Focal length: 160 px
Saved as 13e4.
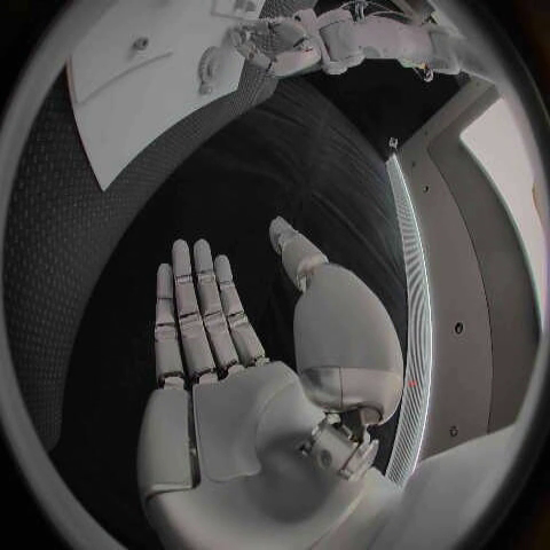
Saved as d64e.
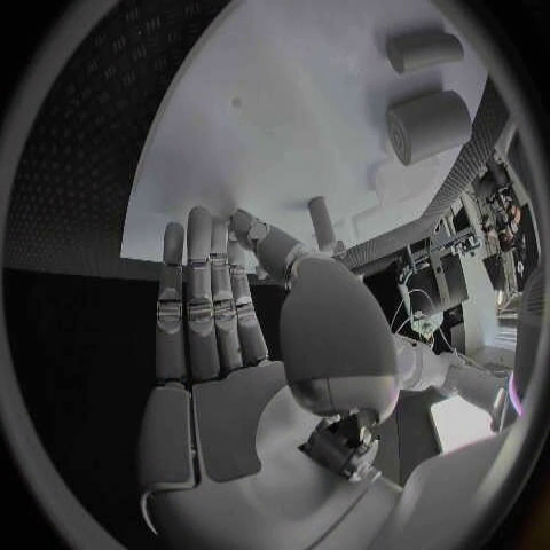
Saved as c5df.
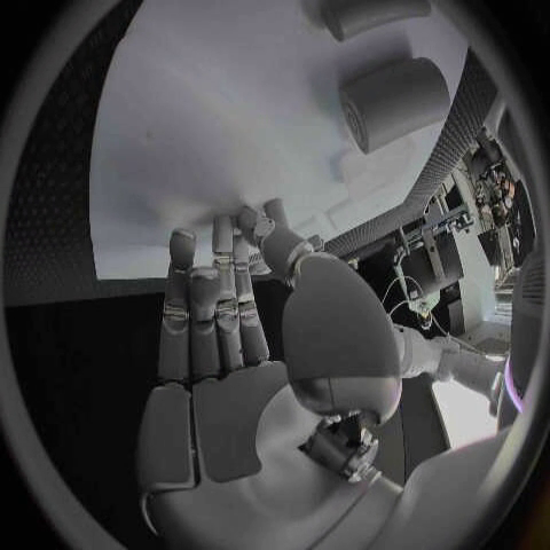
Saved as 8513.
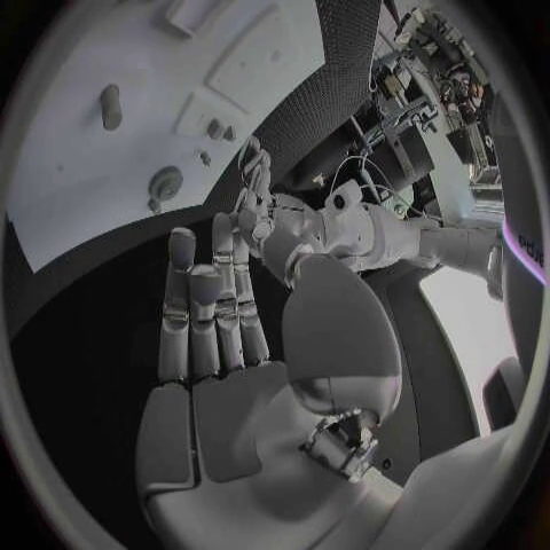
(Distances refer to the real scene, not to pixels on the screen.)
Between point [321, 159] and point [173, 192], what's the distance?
I get 1.30 metres.
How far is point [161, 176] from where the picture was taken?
I'd estimate 0.18 metres.
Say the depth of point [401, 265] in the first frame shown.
1.54 metres from the camera.
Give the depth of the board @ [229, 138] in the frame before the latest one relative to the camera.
Looks like 0.06 metres.
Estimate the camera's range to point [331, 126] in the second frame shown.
It's roughly 0.07 metres from the lens.
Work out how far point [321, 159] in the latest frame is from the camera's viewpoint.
About 1.15 metres.
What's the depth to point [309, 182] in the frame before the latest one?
Its depth is about 0.12 metres.
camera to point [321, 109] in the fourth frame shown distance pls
Around 0.32 metres.
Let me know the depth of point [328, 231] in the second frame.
Roughly 0.12 metres.
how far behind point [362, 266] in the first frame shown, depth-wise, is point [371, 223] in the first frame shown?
0.26 metres more distance.
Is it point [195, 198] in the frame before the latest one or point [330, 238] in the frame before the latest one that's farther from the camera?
Point [330, 238] in the frame before the latest one, by depth.
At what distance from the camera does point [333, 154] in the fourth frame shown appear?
Maybe 1.08 metres.
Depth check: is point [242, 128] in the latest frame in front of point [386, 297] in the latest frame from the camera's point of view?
yes
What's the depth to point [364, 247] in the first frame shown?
Roughly 1.17 metres from the viewpoint.
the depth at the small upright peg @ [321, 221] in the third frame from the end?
0.12 metres from the camera.
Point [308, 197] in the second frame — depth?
That's 0.13 metres.
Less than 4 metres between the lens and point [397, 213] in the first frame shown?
yes
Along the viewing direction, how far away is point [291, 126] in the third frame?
I'd estimate 0.07 metres.
